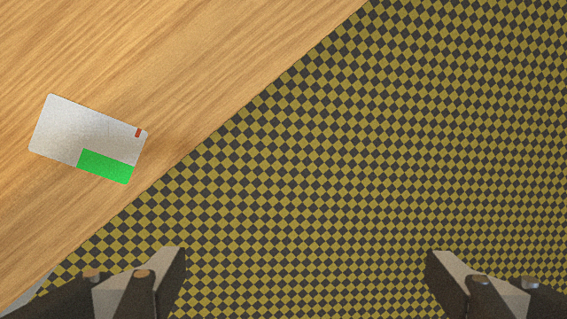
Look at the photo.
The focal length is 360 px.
Along the tool's pointing axis, how far past the tip is the card, in cm? Format: JSON Answer: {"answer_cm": 19.7}
In the tool frame, what is the left/right and up/down move toward the card, in cm? Format: JSON Use signs: + is left and down. Answer: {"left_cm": 18.1, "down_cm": -0.7}
How far should I advance the hand so its fingertips are level with the point at (6, 79), in cm? Format: JSON Answer: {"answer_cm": 18.9}
gap between jaw tips and the point at (13, 1), in cm? Format: JSON Answer: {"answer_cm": 31.9}
I want to know the distance between the gripper fingertips and the point at (19, 120). [cm] Format: JSON Answer: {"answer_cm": 30.0}
I need to line up with the point at (6, 79). How far sideways, in cm? Format: JSON Use signs: + is left. Answer: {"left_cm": 23.6}
